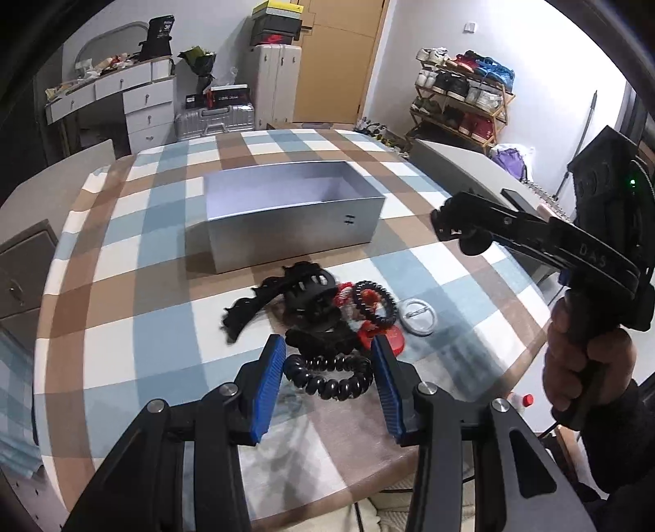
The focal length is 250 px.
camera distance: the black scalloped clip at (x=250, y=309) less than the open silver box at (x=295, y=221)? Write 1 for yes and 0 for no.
1
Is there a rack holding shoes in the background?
Yes, there is.
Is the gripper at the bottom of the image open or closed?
The gripper is open.
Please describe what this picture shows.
A gripper camera view shows a round table with a checked cloth, holding a silver box and a cluster of hair accessories, in a room with a shoe rack, a desk and a suitcase, while a person's hand holds a black device at the right.
